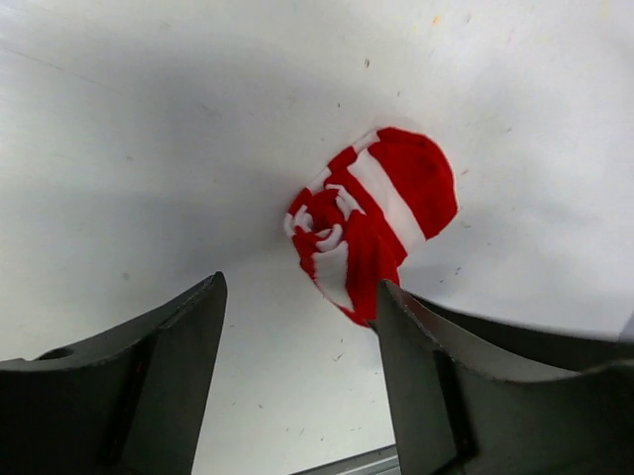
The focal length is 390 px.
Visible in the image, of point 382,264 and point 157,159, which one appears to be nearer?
point 157,159

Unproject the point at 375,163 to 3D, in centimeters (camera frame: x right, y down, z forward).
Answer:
(3.0, -3.8, 19.2)

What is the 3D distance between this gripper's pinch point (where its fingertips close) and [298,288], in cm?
6.8

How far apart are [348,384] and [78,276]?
19.4cm

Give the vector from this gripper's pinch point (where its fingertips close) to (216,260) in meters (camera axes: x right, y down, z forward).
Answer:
(-0.041, -0.008, 0.034)

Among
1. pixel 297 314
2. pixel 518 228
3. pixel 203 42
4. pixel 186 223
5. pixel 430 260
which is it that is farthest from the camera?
pixel 518 228

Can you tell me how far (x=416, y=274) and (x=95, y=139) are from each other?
203 mm

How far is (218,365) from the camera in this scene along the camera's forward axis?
21.1 centimetres

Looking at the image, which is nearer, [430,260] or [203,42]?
[203,42]

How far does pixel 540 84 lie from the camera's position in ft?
0.801

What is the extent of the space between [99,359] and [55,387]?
0.051ft

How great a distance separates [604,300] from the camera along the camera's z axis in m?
0.475

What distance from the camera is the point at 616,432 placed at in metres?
0.036

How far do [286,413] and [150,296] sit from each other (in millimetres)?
135

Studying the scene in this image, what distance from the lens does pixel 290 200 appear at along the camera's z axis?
18.9 cm

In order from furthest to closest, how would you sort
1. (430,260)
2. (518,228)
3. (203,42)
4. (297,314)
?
(518,228)
(430,260)
(297,314)
(203,42)

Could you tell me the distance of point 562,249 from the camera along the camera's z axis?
1.171 ft

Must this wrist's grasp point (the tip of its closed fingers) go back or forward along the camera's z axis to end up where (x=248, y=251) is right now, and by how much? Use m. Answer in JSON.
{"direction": "forward", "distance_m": 0.040}

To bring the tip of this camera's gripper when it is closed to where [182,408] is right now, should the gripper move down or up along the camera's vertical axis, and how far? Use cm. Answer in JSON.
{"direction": "down", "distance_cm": 2.8}

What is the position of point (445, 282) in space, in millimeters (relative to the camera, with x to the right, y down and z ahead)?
(96, 31, 286)

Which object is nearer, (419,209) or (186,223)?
(186,223)

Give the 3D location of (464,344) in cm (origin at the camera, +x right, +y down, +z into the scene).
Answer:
(3.3, 2.3, 8.5)

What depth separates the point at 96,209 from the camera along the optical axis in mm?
147

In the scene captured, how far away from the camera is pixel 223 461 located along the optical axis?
0.810 feet

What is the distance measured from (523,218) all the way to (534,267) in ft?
0.228

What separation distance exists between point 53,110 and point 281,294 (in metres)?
0.131

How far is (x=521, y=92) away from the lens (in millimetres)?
239
